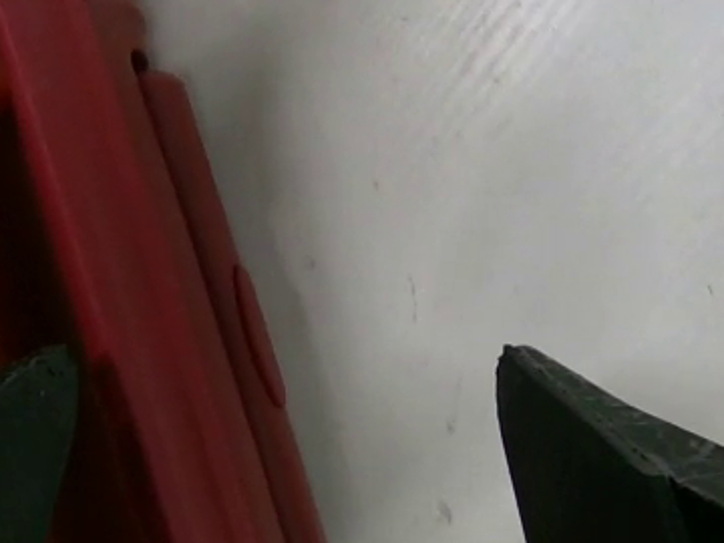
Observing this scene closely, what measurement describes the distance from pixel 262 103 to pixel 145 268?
0.308 ft

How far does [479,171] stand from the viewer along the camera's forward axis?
211mm

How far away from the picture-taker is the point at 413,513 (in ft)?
0.777

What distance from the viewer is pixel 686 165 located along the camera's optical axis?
0.191 metres

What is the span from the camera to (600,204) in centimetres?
20.0

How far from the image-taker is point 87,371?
14.8 cm

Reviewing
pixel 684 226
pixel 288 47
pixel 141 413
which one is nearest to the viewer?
pixel 141 413

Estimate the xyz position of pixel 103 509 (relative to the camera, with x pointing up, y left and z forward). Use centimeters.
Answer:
(-4.7, 5.1, 15.1)

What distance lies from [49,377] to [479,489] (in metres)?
0.136

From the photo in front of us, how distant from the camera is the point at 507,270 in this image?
8.38 inches

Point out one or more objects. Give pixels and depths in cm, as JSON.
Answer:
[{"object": "red handle bar", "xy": [47, 182], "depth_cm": 14.3}]

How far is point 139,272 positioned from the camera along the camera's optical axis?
15.5 centimetres

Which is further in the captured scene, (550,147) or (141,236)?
(550,147)

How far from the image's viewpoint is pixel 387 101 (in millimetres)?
219

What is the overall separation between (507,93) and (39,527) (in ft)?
0.489

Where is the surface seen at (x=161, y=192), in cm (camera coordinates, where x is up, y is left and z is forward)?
(1.8, 4.6, 17.7)

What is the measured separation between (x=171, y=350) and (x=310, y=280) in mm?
85

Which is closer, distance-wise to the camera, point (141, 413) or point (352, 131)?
point (141, 413)
